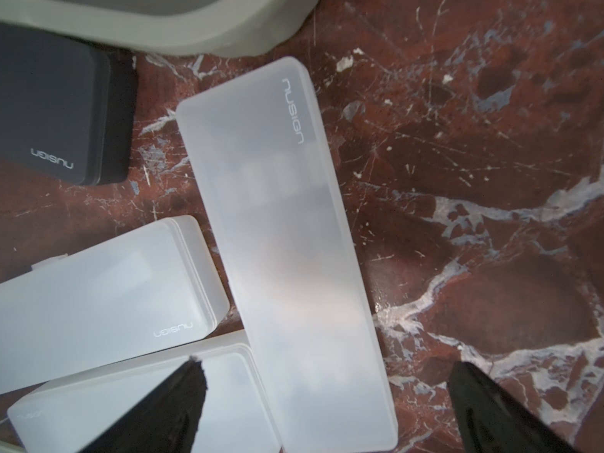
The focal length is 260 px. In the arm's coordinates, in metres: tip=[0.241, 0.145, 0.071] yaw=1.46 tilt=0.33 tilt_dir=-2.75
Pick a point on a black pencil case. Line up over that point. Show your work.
Black pencil case: pixel (25, 103)
Spot straight below the gripper: (341, 310)
Gap right in the picture ≈ -0.172 m
Gap up in the picture ≈ 0.100 m
Picture right, in the arm's axes = (cos(yaw), sin(yaw)) = (cos(1.46), sin(1.46)) = (0.111, 0.994)
Picture up, in the arm's axes = (-sin(yaw), cos(yaw)) = (-0.994, 0.111)
Move = gap right * picture right + gap up * picture up = -0.172 * (0.111, 0.994) + 0.100 * (-0.994, 0.111) = (-0.118, -0.160) m
Goal = tip + move = (0.241, 0.145) + (-0.118, -0.160) = (0.123, -0.015) m
Length of the move = sqrt((-0.118)^2 + (-0.160)^2) = 0.199 m
Lined up already (within 0.02 m)? 0.199 >= 0.02, so no
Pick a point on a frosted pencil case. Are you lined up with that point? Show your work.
Frosted pencil case: pixel (285, 250)
Spot straight below the gripper: (341, 310)
Gap right in the picture ≈ -0.030 m
Gap up in the picture ≈ 0.029 m
Picture right, in the arm's axes = (cos(yaw), sin(yaw)) = (cos(1.46), sin(1.46)) = (0.111, 0.994)
Picture up, in the arm's axes = (-sin(yaw), cos(yaw)) = (-0.994, 0.111)
Move = gap right * picture right + gap up * picture up = -0.030 * (0.111, 0.994) + 0.029 * (-0.994, 0.111) = (-0.032, -0.027) m
Goal = tip + move = (0.241, 0.145) + (-0.032, -0.027) = (0.209, 0.118) m
Length of the move = sqrt((-0.032)^2 + (-0.027)^2) = 0.042 m
Lined up (within 0.02 m)? 0.042 >= 0.02, so no
